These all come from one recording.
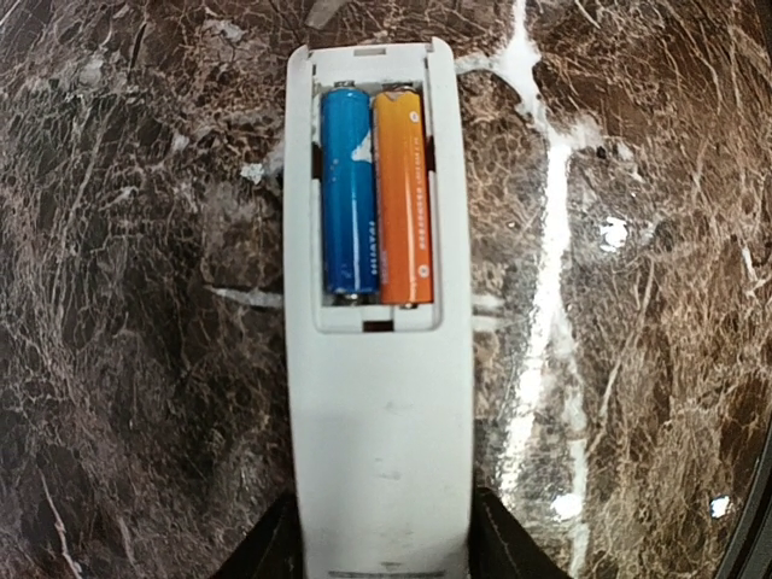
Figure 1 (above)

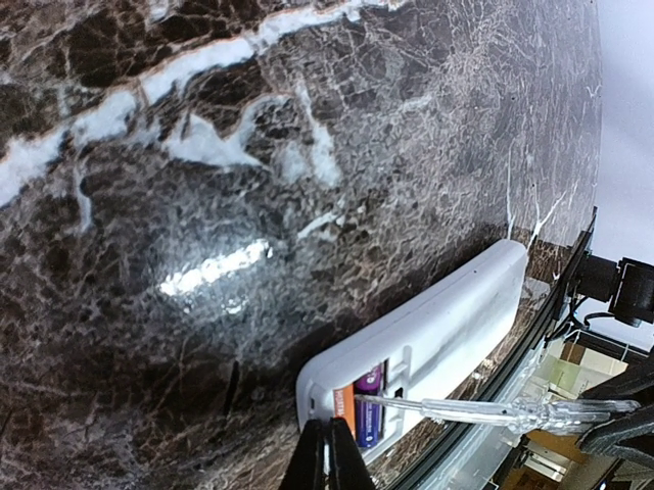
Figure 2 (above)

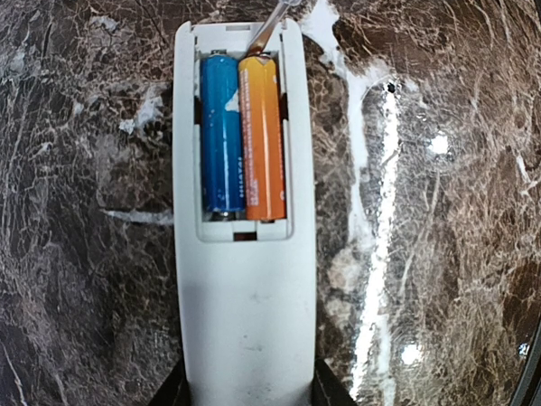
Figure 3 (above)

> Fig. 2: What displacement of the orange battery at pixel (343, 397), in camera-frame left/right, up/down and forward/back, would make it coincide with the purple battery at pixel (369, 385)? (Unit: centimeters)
right by 0.8 cm; up by 0.2 cm; forward by 0.5 cm
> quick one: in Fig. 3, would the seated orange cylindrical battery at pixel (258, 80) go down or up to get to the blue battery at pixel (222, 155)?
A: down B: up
A: down
